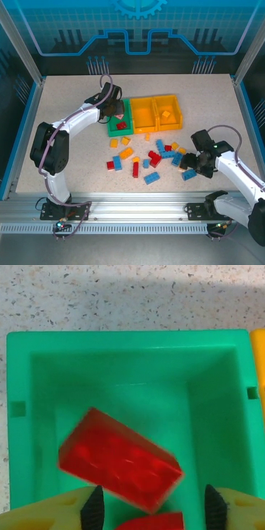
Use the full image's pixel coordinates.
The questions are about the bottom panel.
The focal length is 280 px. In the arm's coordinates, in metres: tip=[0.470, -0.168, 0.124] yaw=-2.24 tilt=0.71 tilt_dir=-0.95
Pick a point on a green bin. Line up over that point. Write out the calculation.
Green bin: pixel (28, 406)
Spot straight below the gripper: (133, 487)
Offset right in the picture ~ -0.049 m
Offset up in the picture ~ 0.036 m
Picture right, in the arm's axes = (cos(yaw), sin(yaw)) = (cos(-2.24), sin(-2.24)) = (-0.620, -0.784)
Picture up, in the arm's axes = (-sin(yaw), cos(yaw)) = (0.784, -0.620)
Move = offset right * picture right + offset up * picture up = -0.049 * (-0.620, -0.784) + 0.036 * (0.784, -0.620) = (0.059, 0.016) m
Goal = tip + move = (0.470, -0.168) + (0.059, 0.016) = (0.529, -0.152) m
Length of the move = sqrt(0.059**2 + 0.016**2) = 0.061 m
Lined up before moving (within 0.02 m)? 0.061 >= 0.02, so no
